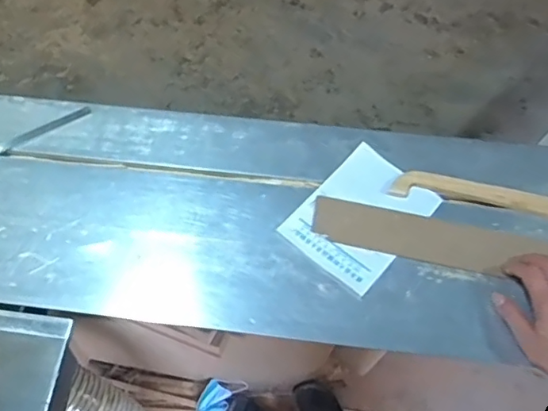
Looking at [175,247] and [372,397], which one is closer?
[175,247]

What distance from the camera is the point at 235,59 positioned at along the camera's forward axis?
2.273m

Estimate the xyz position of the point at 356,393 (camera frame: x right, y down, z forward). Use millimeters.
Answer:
(223, 519, 1577)

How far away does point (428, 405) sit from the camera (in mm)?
1597

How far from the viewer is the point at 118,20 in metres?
2.349

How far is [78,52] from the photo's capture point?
86.46 inches

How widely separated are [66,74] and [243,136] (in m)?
1.532

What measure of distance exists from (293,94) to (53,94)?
946 mm

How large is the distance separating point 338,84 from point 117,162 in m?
1.556

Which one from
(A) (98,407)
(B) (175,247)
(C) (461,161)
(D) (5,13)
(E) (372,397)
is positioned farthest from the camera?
(D) (5,13)

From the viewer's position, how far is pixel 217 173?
0.833 m

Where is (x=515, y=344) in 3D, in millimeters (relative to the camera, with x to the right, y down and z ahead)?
(295, 172, 729)

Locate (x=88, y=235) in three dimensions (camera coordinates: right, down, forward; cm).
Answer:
(-26.3, 4.2, 75.4)

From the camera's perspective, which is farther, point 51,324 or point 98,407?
point 98,407

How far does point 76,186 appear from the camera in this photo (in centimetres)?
79.2

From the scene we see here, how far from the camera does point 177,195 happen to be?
804 millimetres

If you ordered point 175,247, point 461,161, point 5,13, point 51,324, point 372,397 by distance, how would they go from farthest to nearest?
point 5,13 > point 372,397 > point 461,161 > point 175,247 > point 51,324

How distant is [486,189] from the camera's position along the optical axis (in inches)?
33.72

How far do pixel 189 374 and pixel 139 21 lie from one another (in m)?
1.590

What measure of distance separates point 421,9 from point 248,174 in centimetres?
209.3

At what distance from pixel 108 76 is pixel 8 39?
52.6cm

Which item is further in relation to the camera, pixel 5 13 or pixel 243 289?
pixel 5 13

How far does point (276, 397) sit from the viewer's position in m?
1.531
